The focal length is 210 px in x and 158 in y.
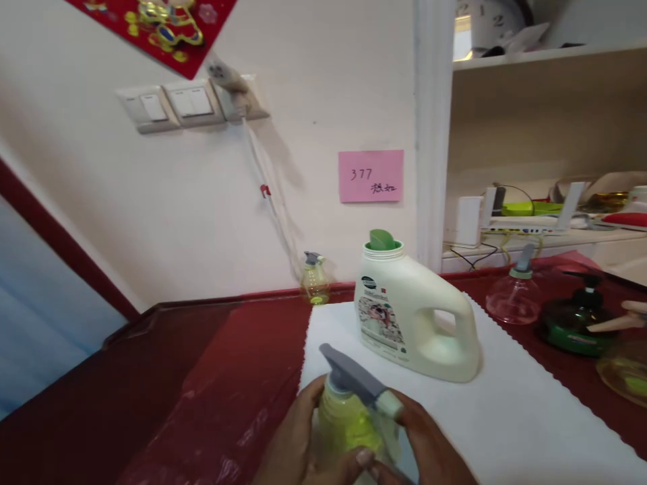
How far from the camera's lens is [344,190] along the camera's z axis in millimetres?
474

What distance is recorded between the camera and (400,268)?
269 millimetres

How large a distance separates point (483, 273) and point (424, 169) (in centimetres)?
39.4

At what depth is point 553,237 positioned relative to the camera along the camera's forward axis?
56.8 centimetres

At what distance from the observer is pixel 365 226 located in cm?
51.3

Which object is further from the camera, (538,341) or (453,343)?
(538,341)

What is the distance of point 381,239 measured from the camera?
289 millimetres

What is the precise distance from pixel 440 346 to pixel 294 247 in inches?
15.43

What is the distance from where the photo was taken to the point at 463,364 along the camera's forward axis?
28.1 cm

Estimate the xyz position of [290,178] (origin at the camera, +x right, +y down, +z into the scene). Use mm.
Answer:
(-72, -184, 467)

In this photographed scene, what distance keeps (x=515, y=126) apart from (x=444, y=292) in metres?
0.985

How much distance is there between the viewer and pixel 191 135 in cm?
42.5

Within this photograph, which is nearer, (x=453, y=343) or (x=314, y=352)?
(x=453, y=343)

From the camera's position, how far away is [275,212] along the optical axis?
1.628ft

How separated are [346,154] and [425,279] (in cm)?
36.2

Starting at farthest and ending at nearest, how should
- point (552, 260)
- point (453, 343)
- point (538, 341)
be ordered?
1. point (552, 260)
2. point (538, 341)
3. point (453, 343)

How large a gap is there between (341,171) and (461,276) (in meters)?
0.476

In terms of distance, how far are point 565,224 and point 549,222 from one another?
34mm

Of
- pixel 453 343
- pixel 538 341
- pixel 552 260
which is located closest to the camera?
pixel 453 343

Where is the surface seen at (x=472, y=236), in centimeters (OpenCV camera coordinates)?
(40.4, -2.1, 54.7)

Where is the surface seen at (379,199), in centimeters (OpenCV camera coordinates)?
(13.0, -13.2, 47.9)

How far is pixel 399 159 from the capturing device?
1.437 ft
